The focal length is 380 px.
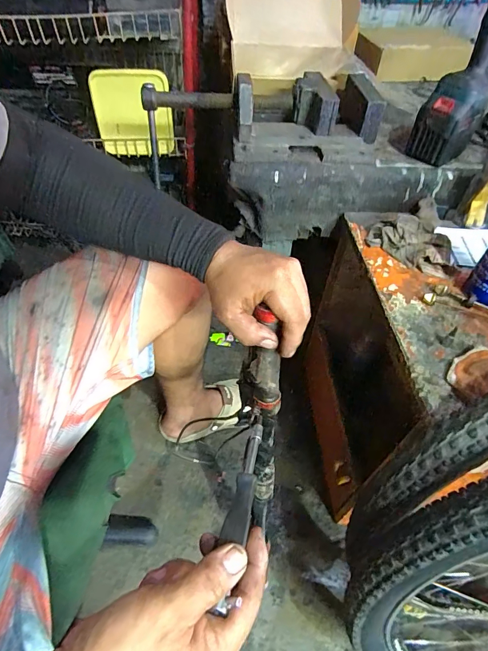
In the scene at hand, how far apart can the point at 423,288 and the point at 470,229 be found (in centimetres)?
21.6

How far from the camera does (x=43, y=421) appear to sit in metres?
0.426

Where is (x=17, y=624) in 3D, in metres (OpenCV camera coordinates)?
(-0.195, 0.257, 0.322)

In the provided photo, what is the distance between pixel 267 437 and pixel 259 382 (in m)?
0.095

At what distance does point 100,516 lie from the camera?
51.4 centimetres

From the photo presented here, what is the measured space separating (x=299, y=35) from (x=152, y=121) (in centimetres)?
48.2

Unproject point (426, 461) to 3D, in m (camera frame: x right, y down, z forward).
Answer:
(0.193, 0.145, 0.398)

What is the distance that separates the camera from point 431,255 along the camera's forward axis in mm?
604

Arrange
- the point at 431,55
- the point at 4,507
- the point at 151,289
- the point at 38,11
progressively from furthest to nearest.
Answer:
the point at 431,55 → the point at 38,11 → the point at 151,289 → the point at 4,507

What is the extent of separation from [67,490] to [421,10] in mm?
1441

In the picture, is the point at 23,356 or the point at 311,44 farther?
the point at 311,44

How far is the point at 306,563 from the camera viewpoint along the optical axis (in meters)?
0.749

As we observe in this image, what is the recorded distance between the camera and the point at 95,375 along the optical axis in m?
0.464

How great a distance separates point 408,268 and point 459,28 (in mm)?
971

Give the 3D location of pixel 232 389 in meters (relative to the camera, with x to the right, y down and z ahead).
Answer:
(-0.027, 0.152, 0.897)

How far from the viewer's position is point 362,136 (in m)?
0.675

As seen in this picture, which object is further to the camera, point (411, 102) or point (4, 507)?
point (411, 102)

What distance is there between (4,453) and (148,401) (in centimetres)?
61.3

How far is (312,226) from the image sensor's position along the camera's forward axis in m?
0.743

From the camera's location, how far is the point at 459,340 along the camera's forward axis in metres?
0.510

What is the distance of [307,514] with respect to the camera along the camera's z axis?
814 millimetres

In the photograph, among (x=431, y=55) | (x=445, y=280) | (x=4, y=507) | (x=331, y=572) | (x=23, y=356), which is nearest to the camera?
(x=4, y=507)
